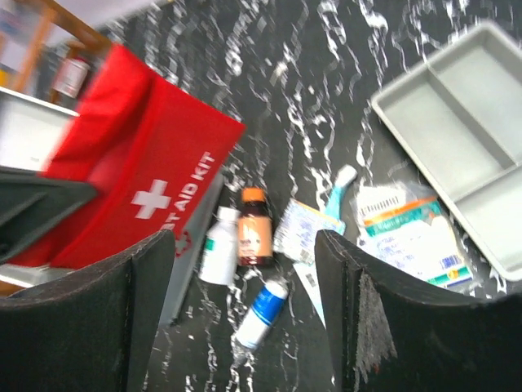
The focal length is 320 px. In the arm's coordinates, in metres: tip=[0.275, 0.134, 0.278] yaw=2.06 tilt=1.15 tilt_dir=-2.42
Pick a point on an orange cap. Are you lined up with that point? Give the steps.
Orange cap: at (250, 193)
Spot straight below the gripper: (353, 255)
Error right in the picture ≈ -0.119 m
Error up in the picture ≈ 0.080 m
Picture right, in the arm's axes = (cos(yaw), sin(yaw)) = (cos(2.06), sin(2.06)) = (-0.470, 0.883)
Picture up, in the arm's axes = (-sin(yaw), cos(yaw)) = (-0.883, -0.470)
Move = error right × picture right + error up × picture up = -0.119 × (-0.470, 0.883) + 0.080 × (-0.883, -0.470) = (-0.015, -0.143) m
New position = tip + move = (0.275, 0.134) + (-0.015, -0.143) = (0.260, -0.009) m
Distance to move = √((-0.015)² + (-0.143)²) = 0.144 m
Lined up (within 0.02 m)? 0.144 ≥ 0.02, so no
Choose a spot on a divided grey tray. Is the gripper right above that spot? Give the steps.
Divided grey tray: at (452, 110)
Spot straight below the gripper: (353, 255)
Error right in the picture ≈ 0.122 m
Error up in the picture ≈ 0.159 m
Picture right, in the arm's axes = (cos(yaw), sin(yaw)) = (cos(2.06), sin(2.06)) = (-0.470, 0.883)
Picture up, in the arm's axes = (-sin(yaw), cos(yaw)) = (-0.883, -0.470)
Move = error right × picture right + error up × picture up = 0.122 × (-0.470, 0.883) + 0.159 × (-0.883, -0.470) = (-0.198, 0.033) m
New position = tip + move = (0.275, 0.134) + (-0.198, 0.033) = (0.077, 0.167) m
Distance to move = √((-0.198)² + 0.033²) = 0.201 m
Lined up (within 0.02 m)? 0.201 ≥ 0.02, so no
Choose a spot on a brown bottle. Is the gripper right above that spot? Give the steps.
Brown bottle: at (254, 224)
Spot straight below the gripper: (353, 255)
Error right in the picture ≈ -0.110 m
Error up in the picture ≈ 0.039 m
Picture right, in the arm's axes = (cos(yaw), sin(yaw)) = (cos(2.06), sin(2.06)) = (-0.470, 0.883)
Picture up, in the arm's axes = (-sin(yaw), cos(yaw)) = (-0.883, -0.470)
Move = error right × picture right + error up × picture up = -0.110 × (-0.470, 0.883) + 0.039 × (-0.883, -0.470) = (0.017, -0.115) m
New position = tip + move = (0.275, 0.134) + (0.017, -0.115) = (0.292, 0.019) m
Distance to move = √(0.017² + (-0.115)²) = 0.116 m
Lined up (within 0.02 m)? 0.116 ≥ 0.02, so no
